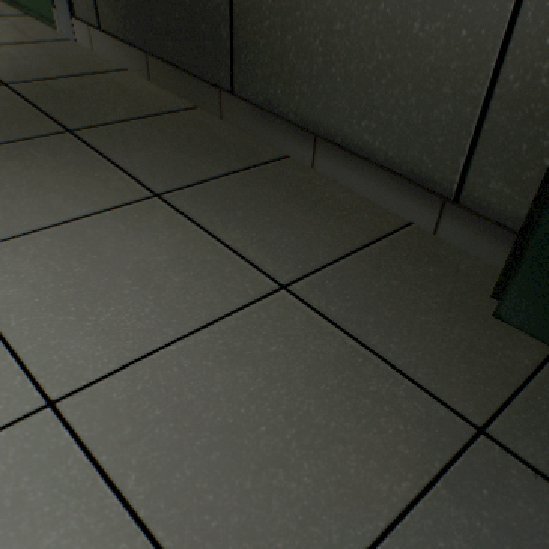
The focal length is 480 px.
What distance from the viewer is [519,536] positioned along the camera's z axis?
2.03 ft

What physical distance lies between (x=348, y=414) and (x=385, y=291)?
370 millimetres

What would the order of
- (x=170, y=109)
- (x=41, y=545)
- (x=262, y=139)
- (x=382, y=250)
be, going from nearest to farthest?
(x=41, y=545), (x=382, y=250), (x=262, y=139), (x=170, y=109)

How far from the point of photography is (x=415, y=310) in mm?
1019

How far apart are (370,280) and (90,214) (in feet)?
2.31

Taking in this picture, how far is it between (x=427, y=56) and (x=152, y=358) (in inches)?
36.2

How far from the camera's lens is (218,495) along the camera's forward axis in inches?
26.0

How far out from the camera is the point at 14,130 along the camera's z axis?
5.35 feet

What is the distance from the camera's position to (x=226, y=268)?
3.63ft

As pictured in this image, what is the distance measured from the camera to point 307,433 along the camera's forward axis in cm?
75

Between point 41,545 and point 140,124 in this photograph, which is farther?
point 140,124

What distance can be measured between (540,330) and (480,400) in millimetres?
210

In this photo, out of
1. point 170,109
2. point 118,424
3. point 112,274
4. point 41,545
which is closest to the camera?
point 41,545

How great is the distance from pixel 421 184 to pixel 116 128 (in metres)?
1.02

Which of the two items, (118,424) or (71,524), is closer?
(71,524)

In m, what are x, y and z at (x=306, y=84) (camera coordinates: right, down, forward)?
(0.10, -0.54, 1.49)

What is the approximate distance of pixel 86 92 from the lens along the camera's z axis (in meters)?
1.95

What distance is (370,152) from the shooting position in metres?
1.39

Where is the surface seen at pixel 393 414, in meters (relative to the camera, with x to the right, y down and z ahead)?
(0.21, 0.24, 0.79)

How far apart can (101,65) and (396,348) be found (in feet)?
6.26

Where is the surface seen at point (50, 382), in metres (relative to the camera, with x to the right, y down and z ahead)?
(-0.37, 0.18, 0.82)

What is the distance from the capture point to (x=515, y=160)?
1.07 meters

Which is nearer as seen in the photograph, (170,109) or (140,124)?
(140,124)
